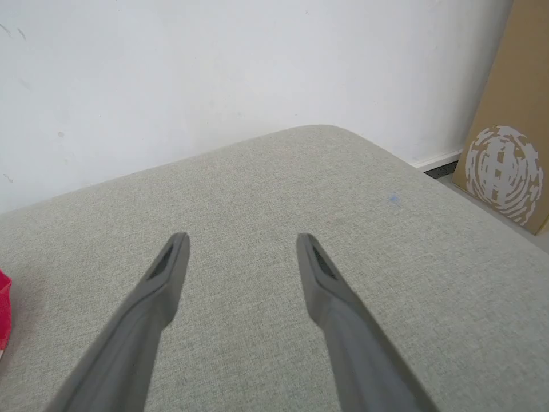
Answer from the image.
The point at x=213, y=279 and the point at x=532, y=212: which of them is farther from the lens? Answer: The point at x=532, y=212
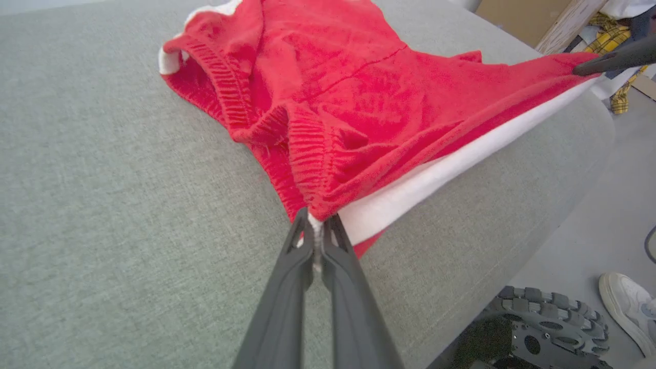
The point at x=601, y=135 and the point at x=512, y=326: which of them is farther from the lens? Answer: The point at x=512, y=326
